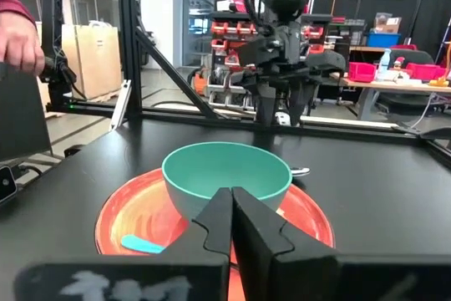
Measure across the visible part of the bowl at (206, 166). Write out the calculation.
Real size ≈ 13.7 cm
Edges: (166, 184), (290, 171)
Apparent size = √((290 - 166)² + (184 - 171)²) = 125 px
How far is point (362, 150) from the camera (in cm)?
56.8
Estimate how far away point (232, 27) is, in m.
2.087
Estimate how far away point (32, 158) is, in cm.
243.1
